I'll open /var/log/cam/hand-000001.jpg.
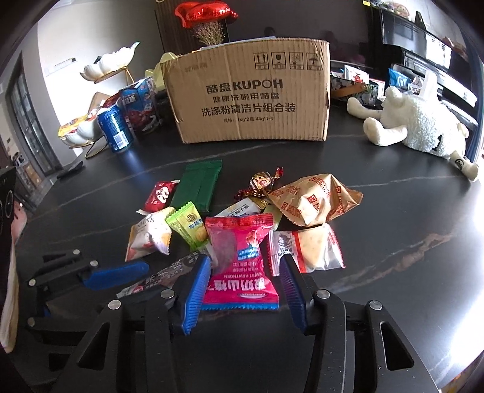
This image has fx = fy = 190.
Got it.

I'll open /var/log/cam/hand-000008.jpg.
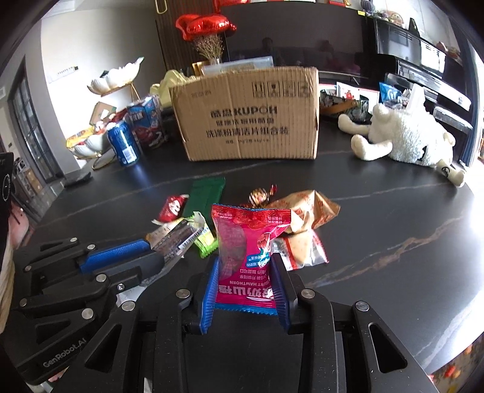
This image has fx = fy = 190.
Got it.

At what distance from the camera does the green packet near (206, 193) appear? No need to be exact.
About 26 centimeters.
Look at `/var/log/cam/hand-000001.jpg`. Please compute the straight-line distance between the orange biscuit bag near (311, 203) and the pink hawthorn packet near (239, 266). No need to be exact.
About 7 centimeters.
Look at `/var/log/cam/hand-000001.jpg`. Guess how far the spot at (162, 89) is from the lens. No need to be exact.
About 40 centimeters.
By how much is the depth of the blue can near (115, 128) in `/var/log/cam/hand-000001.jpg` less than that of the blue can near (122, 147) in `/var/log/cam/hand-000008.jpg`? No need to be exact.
5 centimeters.
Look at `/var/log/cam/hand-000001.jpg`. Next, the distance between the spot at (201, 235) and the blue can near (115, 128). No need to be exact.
About 36 centimeters.
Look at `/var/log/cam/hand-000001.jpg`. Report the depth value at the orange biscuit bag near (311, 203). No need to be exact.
About 14 centimeters.
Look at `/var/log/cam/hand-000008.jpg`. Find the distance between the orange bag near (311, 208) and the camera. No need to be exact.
About 18 centimeters.
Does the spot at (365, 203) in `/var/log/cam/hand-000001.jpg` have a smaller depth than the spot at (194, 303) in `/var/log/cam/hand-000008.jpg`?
No.
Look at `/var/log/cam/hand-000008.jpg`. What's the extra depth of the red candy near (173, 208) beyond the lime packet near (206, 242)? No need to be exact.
About 4 centimeters.
